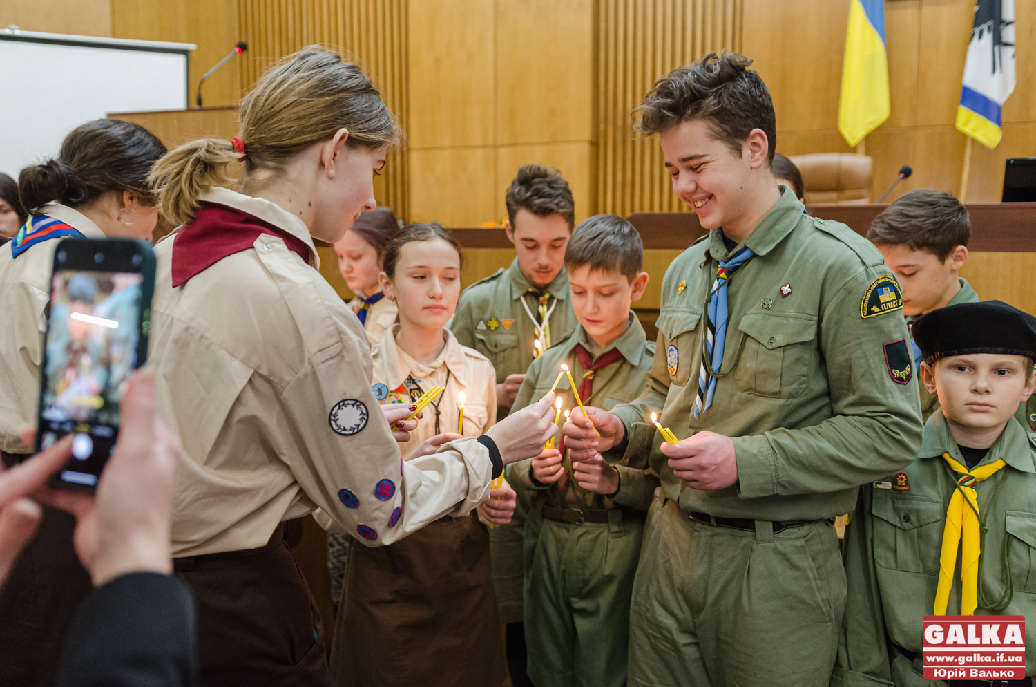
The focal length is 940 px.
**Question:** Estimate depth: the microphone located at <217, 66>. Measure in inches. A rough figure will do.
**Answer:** About 178 inches from the camera.

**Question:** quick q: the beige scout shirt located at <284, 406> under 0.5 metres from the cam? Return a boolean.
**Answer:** False

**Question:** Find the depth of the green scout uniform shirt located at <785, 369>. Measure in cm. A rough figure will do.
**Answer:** 155 centimetres, roughly.

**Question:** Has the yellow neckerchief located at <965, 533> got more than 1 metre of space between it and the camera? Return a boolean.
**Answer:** True

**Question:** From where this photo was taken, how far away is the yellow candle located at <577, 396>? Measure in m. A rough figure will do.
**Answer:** I'd estimate 1.68 metres.

